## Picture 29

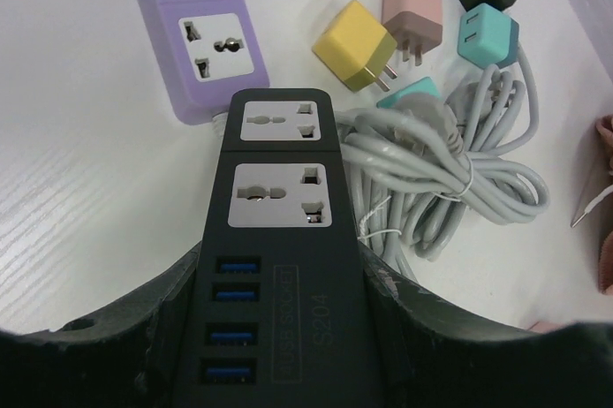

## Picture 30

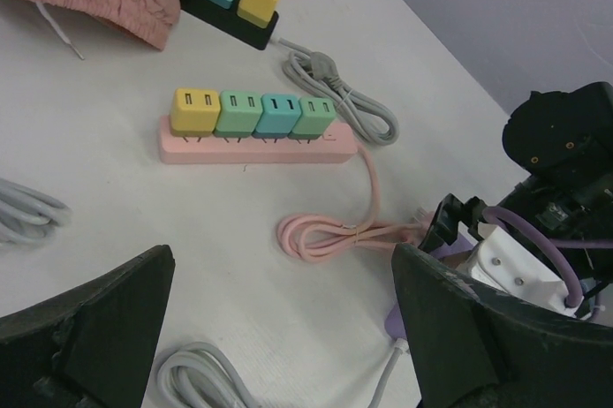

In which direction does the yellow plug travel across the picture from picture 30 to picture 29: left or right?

right

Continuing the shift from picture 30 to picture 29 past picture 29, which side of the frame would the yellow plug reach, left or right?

right

